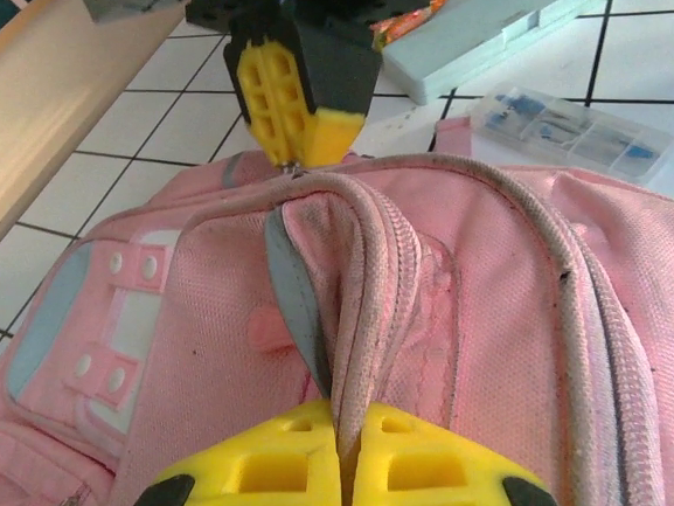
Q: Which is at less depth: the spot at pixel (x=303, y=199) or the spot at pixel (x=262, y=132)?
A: The spot at pixel (x=303, y=199)
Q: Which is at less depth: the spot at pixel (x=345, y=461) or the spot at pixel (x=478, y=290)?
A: The spot at pixel (x=345, y=461)
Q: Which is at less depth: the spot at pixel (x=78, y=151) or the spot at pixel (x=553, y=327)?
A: The spot at pixel (x=553, y=327)
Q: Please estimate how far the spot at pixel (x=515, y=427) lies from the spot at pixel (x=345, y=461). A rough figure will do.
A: 43 millimeters
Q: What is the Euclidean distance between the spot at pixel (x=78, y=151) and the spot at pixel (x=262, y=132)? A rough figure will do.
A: 382 millimeters
